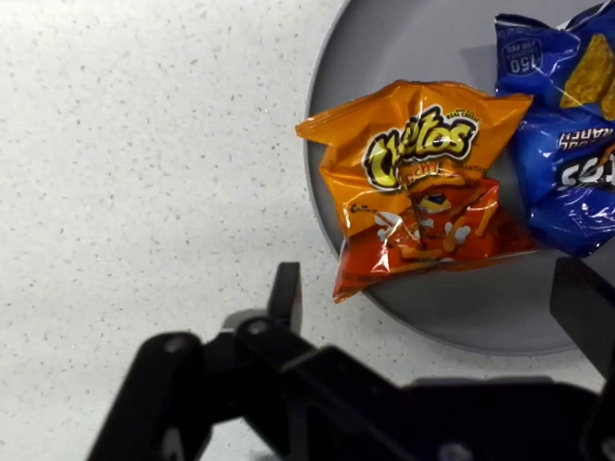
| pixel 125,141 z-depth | 11.3 in |
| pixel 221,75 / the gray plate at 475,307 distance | 8.3 in |
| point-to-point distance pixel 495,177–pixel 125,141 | 8.8 in |
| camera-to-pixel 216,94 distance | 10.9 in |
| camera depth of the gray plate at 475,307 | 11.6 in |
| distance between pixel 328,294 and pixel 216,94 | 5.6 in |
